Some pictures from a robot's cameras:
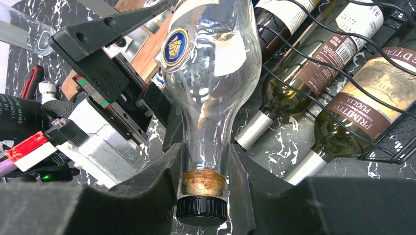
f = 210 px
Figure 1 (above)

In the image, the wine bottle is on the right.
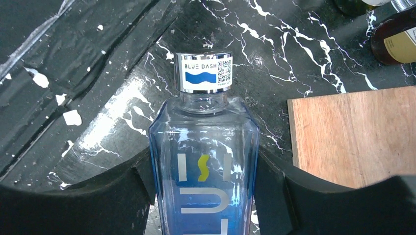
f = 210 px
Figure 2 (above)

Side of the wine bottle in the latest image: right.
